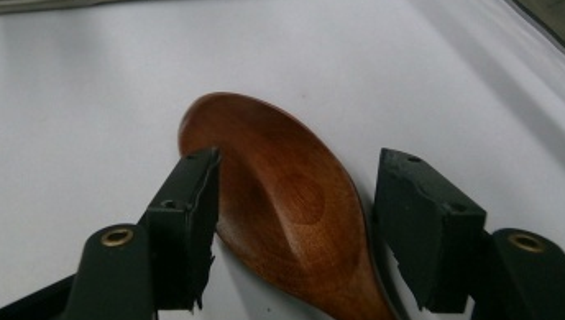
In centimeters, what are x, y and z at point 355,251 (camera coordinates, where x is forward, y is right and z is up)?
(9.3, 1.8, -2.3)

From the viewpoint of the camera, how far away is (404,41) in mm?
137

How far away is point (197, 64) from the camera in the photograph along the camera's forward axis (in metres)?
0.141

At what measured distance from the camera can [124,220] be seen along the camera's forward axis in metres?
0.116

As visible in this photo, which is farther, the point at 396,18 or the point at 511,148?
the point at 396,18

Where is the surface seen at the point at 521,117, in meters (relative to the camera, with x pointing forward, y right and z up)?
(0.120, 0.078, 0.014)

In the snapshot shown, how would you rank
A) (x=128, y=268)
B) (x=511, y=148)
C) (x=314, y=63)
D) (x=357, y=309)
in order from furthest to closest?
1. (x=314, y=63)
2. (x=511, y=148)
3. (x=357, y=309)
4. (x=128, y=268)

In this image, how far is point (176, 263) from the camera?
65 millimetres

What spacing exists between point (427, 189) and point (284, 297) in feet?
0.174

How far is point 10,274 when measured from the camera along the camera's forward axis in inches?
4.36

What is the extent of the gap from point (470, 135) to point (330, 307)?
71 mm

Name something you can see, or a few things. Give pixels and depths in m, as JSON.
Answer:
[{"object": "wooden spoon", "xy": [284, 197], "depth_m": 0.089}]

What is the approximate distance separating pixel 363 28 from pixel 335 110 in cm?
4.0

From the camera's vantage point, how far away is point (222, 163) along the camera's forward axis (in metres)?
0.093

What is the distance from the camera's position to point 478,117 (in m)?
0.121

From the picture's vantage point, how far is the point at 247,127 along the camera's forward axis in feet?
0.313

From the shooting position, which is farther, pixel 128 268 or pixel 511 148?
pixel 511 148

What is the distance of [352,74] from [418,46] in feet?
0.091
